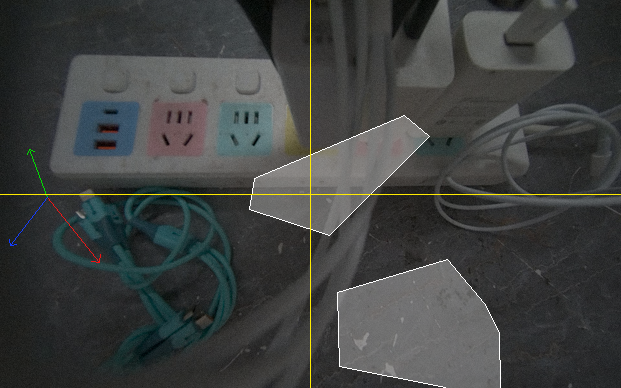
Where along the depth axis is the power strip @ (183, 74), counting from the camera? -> approx. 14.0 centimeters
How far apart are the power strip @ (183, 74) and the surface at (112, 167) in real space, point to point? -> approx. 6.9 centimeters
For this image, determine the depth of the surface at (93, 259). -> approx. 14.9 centimeters
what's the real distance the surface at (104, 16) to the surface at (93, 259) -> approx. 18.6 centimeters
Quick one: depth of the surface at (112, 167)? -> approx. 12.9 centimeters
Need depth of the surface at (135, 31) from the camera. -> approx. 18.1 centimeters
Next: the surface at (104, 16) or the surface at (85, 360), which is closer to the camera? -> the surface at (85, 360)
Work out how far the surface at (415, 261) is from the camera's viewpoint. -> approx. 15.7 centimeters
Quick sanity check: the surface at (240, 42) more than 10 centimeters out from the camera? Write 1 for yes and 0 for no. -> 1
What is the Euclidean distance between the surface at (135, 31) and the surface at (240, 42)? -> approx. 8.7 centimeters
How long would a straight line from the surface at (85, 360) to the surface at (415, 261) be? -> approx. 22.4 centimeters
